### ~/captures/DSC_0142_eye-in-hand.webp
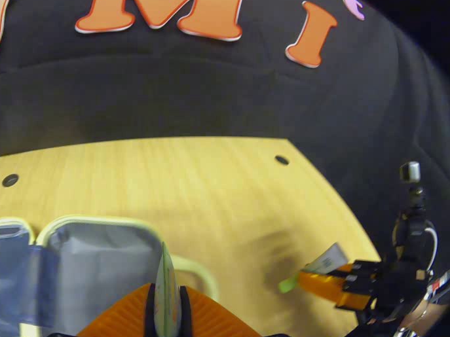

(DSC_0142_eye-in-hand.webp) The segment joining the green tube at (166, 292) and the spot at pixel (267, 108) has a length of 67.9 cm.
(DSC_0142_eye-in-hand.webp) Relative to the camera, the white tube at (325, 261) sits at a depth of 25.2 cm.
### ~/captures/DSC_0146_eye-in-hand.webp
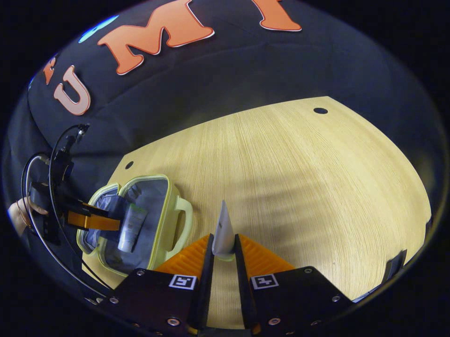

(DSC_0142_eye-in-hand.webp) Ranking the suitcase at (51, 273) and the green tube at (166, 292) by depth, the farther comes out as the suitcase.
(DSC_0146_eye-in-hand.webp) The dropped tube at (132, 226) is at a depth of 31.4 cm.
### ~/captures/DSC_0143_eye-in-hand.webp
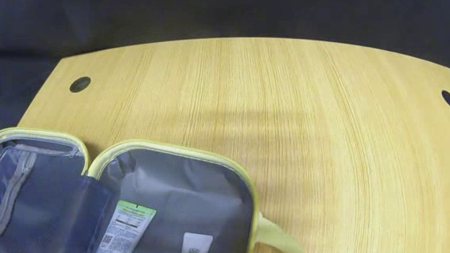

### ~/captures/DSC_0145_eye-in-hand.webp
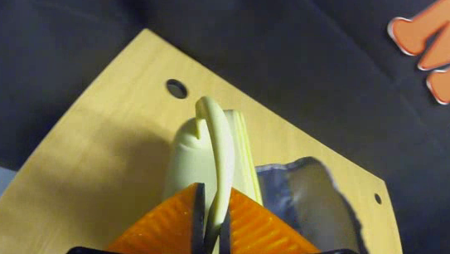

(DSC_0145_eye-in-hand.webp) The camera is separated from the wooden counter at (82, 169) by 31.6 cm.
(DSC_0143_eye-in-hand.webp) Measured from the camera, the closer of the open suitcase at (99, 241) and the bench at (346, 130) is the open suitcase.
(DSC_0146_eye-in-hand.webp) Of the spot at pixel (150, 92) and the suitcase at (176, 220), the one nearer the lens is the suitcase at (176, 220).
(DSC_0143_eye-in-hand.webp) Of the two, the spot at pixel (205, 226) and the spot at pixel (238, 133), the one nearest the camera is the spot at pixel (205, 226).
